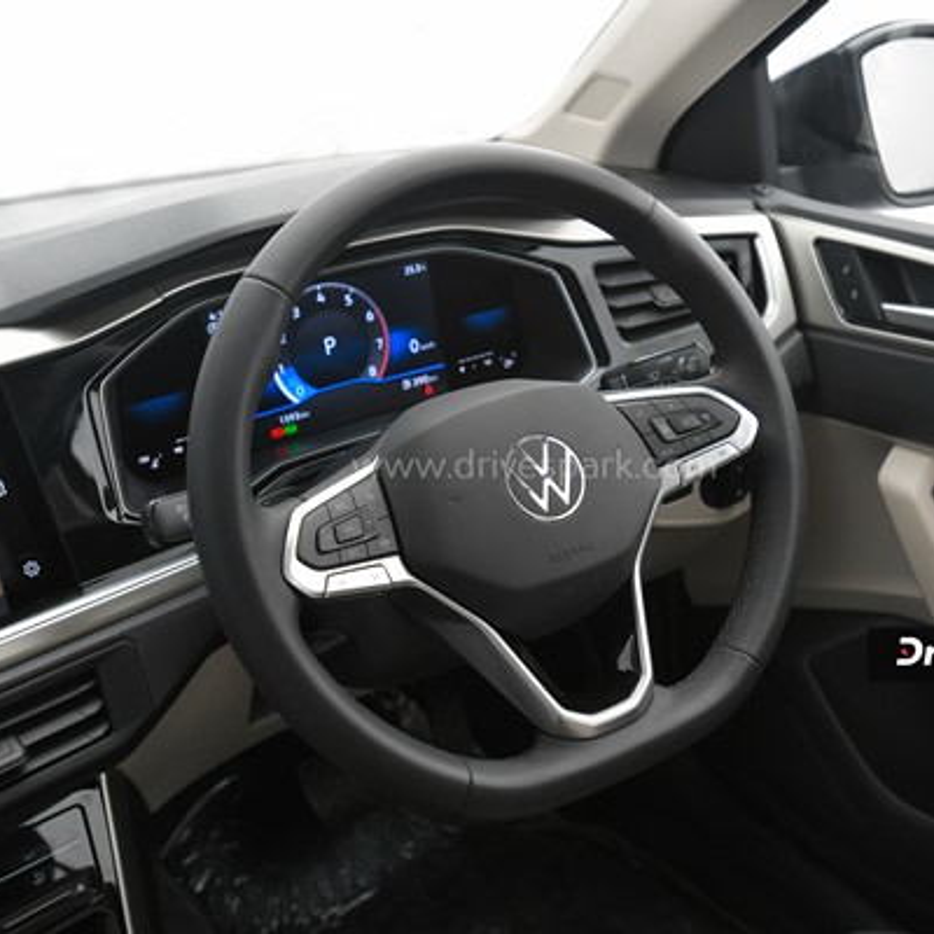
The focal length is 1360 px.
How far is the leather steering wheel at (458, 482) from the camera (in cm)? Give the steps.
Edges: (497, 145), (497, 818)
True size ≈ 36.8 cm
Apparent size = 818 - 145 = 673 px
Depth = focal length × true size / apparent size = 1360 × 36.8 / 673 = 74.4 cm
